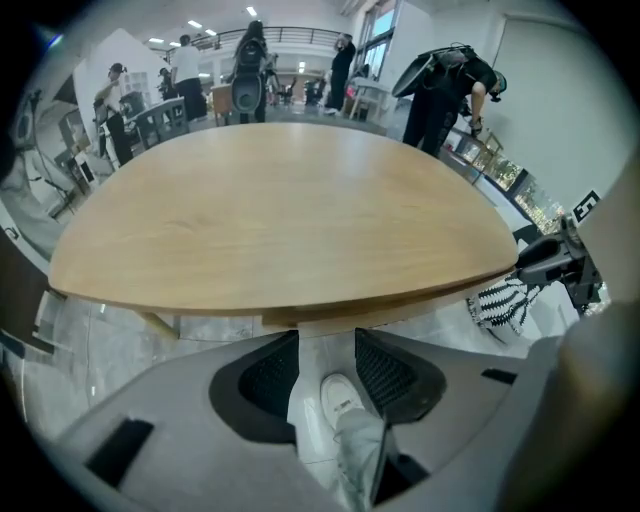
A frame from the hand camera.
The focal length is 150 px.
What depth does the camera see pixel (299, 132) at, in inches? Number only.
10.6
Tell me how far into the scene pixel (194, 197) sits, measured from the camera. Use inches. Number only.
4.0
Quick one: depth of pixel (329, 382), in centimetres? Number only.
35.0
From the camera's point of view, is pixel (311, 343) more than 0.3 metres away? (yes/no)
Yes
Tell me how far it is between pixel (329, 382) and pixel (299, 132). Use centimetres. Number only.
62.5
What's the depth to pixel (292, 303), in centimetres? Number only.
6.7
